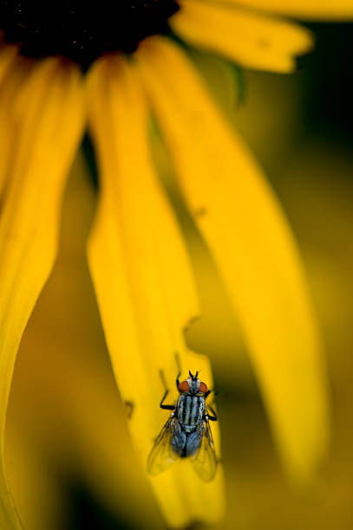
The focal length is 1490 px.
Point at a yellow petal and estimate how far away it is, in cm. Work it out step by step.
Location: (143, 281)
Edge pixels: (105, 60), (181, 524)
Span in the image = √((181 - 105)² + (524 - 60)²) = 470 px
Real span ≈ 3.5 cm
Distance = focal length · real span / span in the image = 1490 · 3.5 / 470 = 11.1 cm
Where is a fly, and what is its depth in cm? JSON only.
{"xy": [186, 431], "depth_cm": 11.4}
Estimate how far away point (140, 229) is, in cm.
11.3
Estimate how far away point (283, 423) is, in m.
0.114
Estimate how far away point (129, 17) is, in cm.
11.2
